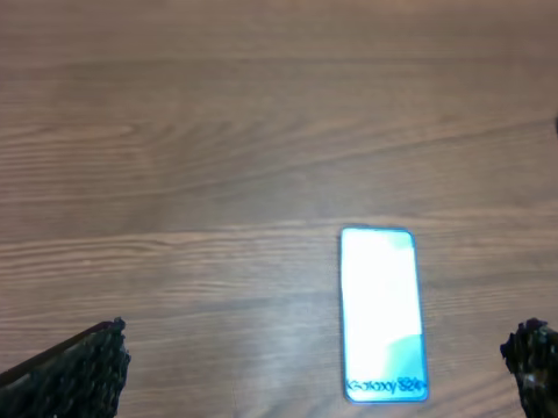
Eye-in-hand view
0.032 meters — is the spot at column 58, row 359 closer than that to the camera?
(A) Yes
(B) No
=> (B)
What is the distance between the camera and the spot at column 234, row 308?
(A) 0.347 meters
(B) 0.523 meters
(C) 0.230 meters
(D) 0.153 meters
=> (A)
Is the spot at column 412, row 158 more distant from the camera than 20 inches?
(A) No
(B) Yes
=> (A)
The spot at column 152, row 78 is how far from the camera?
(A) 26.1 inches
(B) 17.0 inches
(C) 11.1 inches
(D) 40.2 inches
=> (B)
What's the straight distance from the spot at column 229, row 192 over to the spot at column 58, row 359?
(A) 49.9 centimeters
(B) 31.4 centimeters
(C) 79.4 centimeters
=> (B)
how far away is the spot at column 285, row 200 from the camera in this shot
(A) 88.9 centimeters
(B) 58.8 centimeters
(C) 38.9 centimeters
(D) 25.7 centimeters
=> (C)
